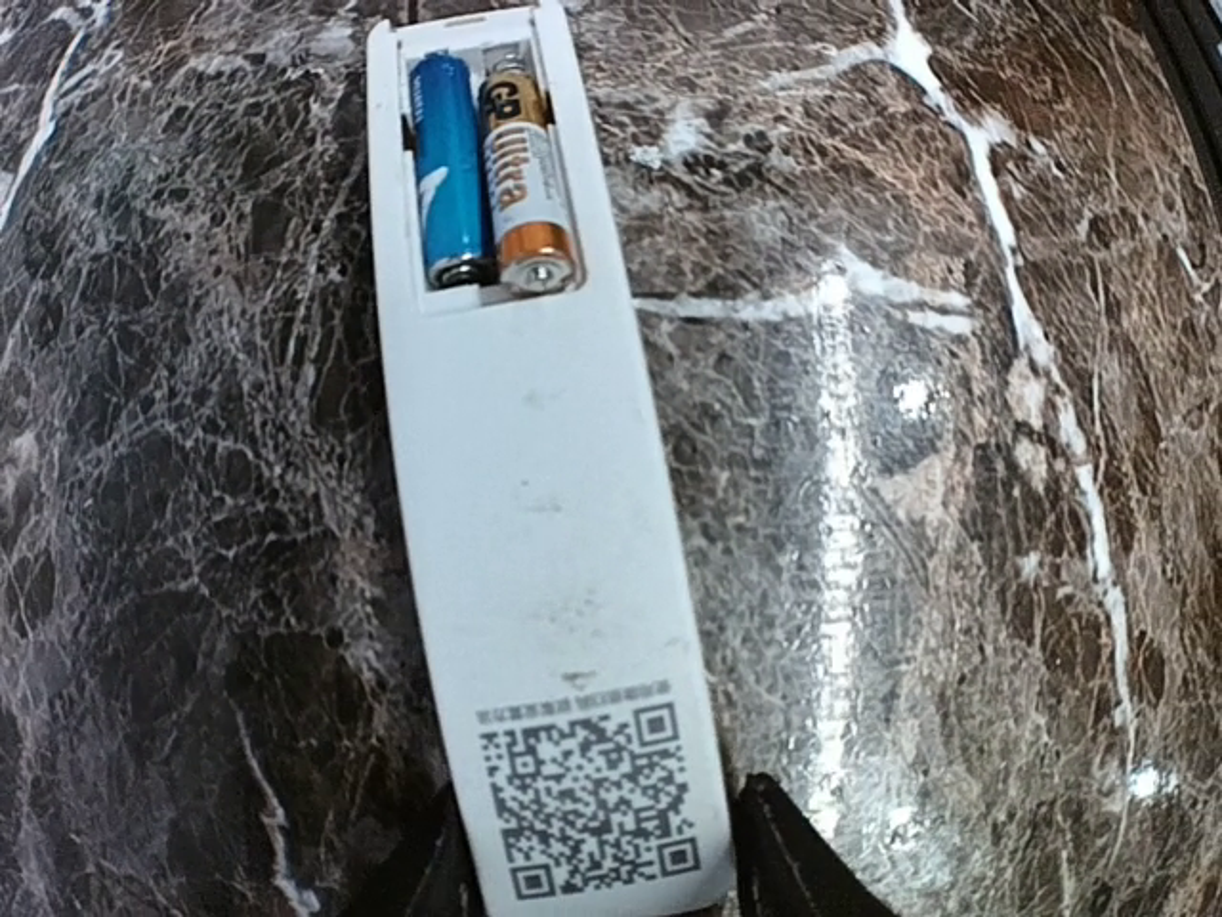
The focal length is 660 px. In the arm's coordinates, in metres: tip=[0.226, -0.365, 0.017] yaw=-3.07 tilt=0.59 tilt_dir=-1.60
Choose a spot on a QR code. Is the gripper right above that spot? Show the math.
QR code: at (592, 791)
Where the gripper would land: (610, 808)
Error right in the picture ≈ -0.004 m
Error up in the picture ≈ 0.009 m
Picture right, in the arm's axes = (cos(yaw), sin(yaw)) = (cos(-3.07), sin(-3.07)) = (-0.997, -0.072)
Picture up, in the arm's axes = (-sin(yaw), cos(yaw)) = (0.072, -0.997)
Move = error right * picture right + error up * picture up = -0.004 * (-0.997, -0.072) + 0.009 * (0.072, -0.997) = (0.005, -0.009) m
New position = tip + move = (0.226, -0.365) + (0.005, -0.009) = (0.231, -0.374) m
Distance to move = sqrt(0.005^2 + (-0.009)^2) = 0.010 m
Lined up (within 0.02 m)? 0.010 < 0.02, so yes
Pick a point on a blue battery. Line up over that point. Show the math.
Blue battery: at (455, 220)
Where the gripper would land: (610, 808)
Error right in the picture ≈ -0.022 m
Error up in the picture ≈ 0.087 m
Picture right, in the arm's axes = (cos(yaw), sin(yaw)) = (cos(-3.07), sin(-3.07)) = (-0.997, -0.072)
Picture up, in the arm's axes = (-sin(yaw), cos(yaw)) = (0.072, -0.997)
Move = error right * picture right + error up * picture up = -0.022 * (-0.997, -0.072) + 0.087 * (0.072, -0.997) = (0.028, -0.085) m
New position = tip + move = (0.226, -0.365) + (0.028, -0.085) = (0.254, -0.450) m
Distance to move = sqrt(0.028^2 + (-0.085)^2) = 0.089 m
Lined up before the move (within 0.02 m)? 0.089 >= 0.02, so no
